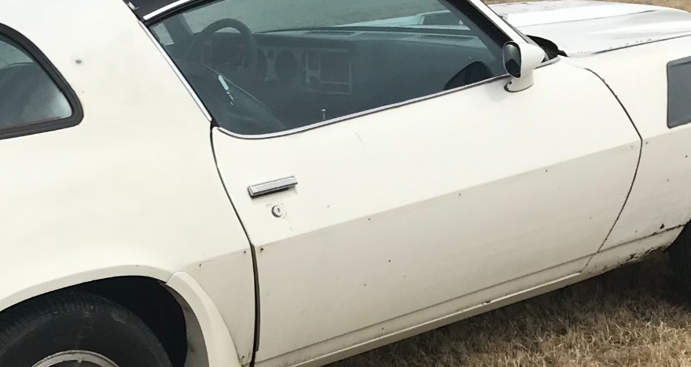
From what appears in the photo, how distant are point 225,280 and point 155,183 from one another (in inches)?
11.4

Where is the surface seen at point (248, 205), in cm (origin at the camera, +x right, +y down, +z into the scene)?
(-23, 5, 307)

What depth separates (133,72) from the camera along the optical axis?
304cm

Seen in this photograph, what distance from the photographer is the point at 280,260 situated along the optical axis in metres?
3.10

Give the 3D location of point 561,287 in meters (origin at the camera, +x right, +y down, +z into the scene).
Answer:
(0.71, 0.35, 4.26)

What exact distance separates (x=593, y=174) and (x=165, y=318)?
4.54 ft

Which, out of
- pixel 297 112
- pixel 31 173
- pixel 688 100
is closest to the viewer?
pixel 31 173

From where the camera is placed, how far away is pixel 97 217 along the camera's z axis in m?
2.81

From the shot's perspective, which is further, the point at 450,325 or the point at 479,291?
the point at 450,325

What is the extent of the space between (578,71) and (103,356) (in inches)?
70.7

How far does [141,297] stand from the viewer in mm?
3100

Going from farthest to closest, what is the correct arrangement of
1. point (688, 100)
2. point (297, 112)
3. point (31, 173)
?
point (688, 100) > point (297, 112) > point (31, 173)

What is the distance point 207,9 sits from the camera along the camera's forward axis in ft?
11.1

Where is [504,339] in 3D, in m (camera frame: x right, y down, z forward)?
(0.52, 0.52, 4.26)

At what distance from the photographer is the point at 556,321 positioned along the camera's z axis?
14.5 ft

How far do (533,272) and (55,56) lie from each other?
1584 millimetres

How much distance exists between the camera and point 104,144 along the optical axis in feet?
9.60

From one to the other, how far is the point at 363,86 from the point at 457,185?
0.42 m

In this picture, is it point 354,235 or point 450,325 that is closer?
point 354,235

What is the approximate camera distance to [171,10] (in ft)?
10.5

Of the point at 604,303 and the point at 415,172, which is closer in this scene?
the point at 415,172

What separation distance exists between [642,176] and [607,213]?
168mm

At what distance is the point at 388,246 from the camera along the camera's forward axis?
3329 mm
